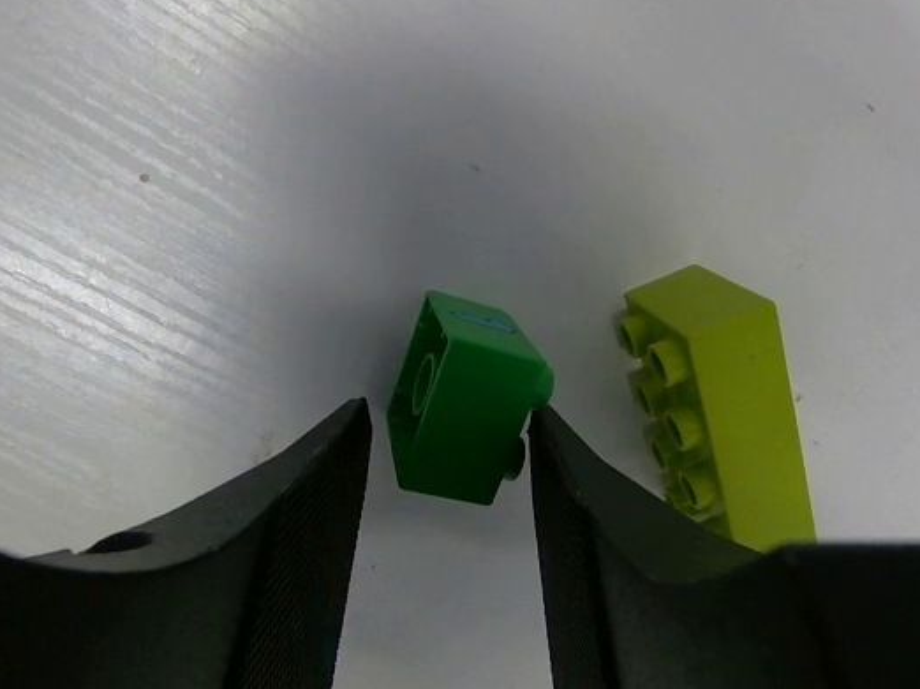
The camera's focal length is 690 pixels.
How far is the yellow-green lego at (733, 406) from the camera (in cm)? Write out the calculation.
Physical size: about 2.7 cm
Edges: (657, 421), (792, 395)
Size in pixels = sqrt((792 - 657)^2 + (421 - 395)^2) = 137 px
Depth = focal length * physical size / size in pixels = 690 * 2.7 / 137 = 13.6 cm
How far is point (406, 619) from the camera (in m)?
0.173
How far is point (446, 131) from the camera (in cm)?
13.6
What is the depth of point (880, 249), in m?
0.163
